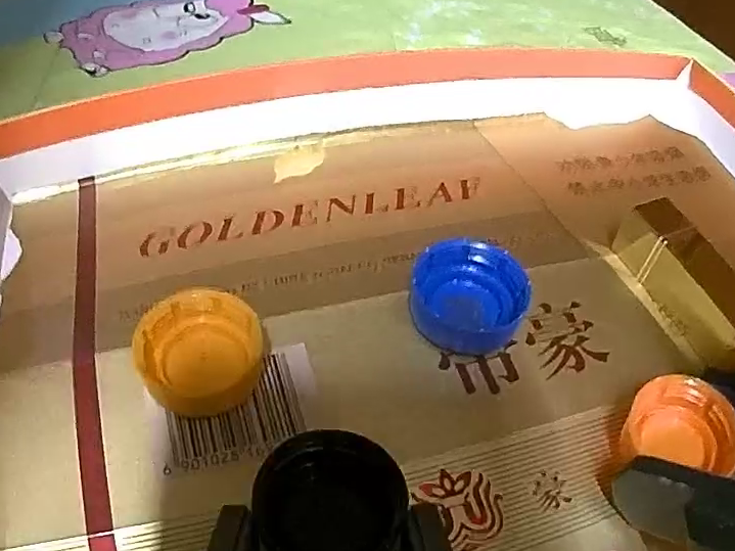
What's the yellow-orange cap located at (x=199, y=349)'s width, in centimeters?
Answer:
3.0 centimeters
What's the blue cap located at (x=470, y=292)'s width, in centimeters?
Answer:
3.0 centimeters
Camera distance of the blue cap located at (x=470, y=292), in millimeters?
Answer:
157 millimeters
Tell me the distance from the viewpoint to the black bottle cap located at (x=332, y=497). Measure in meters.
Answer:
0.121 meters
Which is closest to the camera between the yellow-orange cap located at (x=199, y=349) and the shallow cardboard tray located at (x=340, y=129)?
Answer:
The yellow-orange cap
